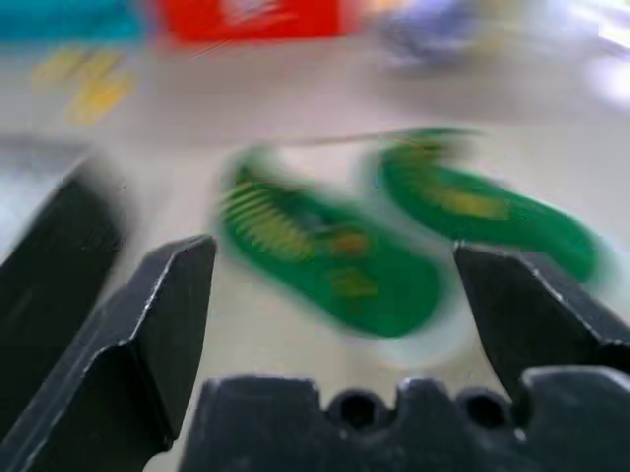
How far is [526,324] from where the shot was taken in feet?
0.237

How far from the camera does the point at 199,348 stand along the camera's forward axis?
8.4 centimetres

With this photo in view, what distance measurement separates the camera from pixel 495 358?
82mm

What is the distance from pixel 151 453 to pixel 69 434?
0.73 inches

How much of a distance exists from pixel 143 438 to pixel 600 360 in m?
0.073

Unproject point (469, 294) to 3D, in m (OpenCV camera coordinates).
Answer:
(0.040, 0.015, 0.096)

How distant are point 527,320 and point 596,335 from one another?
0.014 meters

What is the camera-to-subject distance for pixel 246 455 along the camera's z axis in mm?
45

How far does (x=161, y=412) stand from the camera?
6.4 centimetres

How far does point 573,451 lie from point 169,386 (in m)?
0.059

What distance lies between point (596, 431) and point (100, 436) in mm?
66

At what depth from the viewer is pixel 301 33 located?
0.328 m

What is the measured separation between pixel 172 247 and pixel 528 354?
0.237 ft

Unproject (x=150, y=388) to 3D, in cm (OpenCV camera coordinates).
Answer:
(-2.6, 2.5, 6.2)

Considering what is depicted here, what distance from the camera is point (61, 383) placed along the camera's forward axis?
54 mm

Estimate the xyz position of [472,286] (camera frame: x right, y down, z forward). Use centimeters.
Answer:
(3.9, 1.2, 9.4)

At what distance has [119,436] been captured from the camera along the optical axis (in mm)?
59

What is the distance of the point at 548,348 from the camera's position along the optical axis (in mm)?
67
